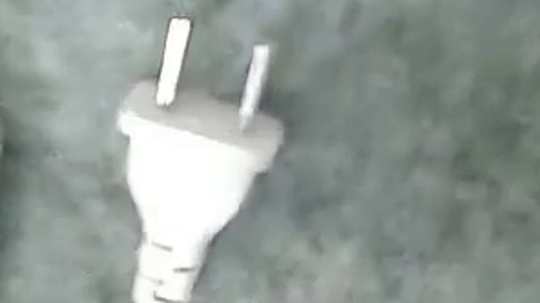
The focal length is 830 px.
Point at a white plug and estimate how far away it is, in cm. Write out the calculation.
Location: (197, 152)
Endpoints: (119, 128), (244, 201)
Size in pixels = sqrt((244 - 119)^2 + (201 - 128)^2) = 145 px
Physical size: about 2.4 cm
Depth = focal length * physical size / size in pixels = 830 * 2.4 / 145 = 13.7 cm
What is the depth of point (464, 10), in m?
0.138
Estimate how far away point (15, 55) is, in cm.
15.0
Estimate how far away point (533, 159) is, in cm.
14.5
